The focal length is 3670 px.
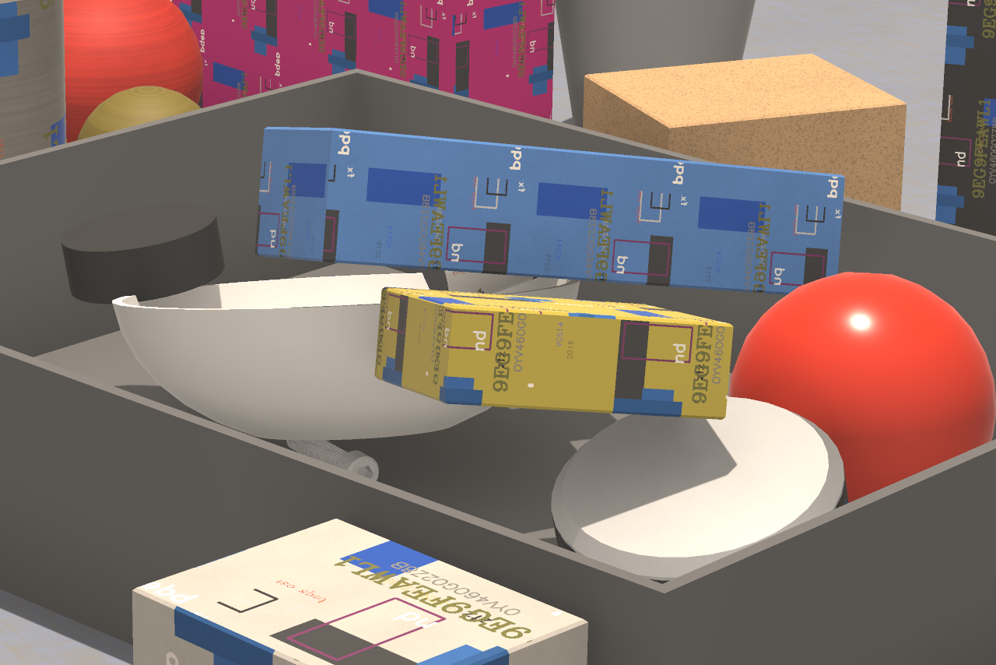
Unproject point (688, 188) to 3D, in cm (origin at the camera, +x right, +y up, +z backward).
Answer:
(5.9, 4.5, -113.5)

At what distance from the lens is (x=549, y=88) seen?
1499 mm

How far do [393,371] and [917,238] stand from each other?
0.705 feet

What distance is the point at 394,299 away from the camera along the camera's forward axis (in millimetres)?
1076

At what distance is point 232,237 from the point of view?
1.33 metres

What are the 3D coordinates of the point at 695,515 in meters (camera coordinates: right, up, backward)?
(0.056, -0.052, -1.037)

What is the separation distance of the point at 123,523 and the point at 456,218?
0.14 meters

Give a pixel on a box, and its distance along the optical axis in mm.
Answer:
(543, 212), 1109 mm

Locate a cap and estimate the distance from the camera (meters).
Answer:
(143, 253), 1.179 meters

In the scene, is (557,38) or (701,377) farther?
(557,38)

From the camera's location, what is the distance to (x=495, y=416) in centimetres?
122.4

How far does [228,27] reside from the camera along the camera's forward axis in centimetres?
156.0

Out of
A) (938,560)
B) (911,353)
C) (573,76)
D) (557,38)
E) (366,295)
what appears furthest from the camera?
(557,38)

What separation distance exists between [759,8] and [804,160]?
480 millimetres

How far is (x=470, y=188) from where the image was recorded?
43.16 inches

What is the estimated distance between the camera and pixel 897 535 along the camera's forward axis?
3.198ft

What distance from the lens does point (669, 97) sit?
4.298 feet

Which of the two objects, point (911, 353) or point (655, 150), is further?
point (655, 150)

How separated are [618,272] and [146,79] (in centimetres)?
38.6
